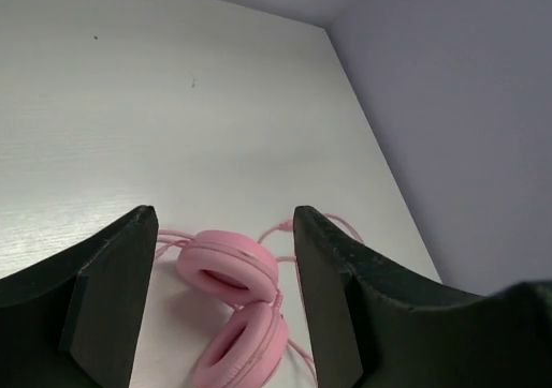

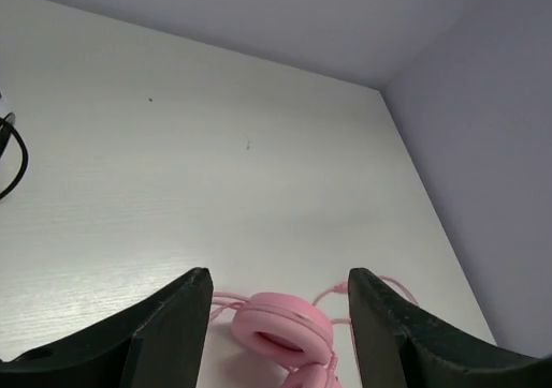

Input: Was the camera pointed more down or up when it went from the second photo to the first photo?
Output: down
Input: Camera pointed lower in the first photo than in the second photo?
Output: yes
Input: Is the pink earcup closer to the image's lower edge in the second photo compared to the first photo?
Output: yes
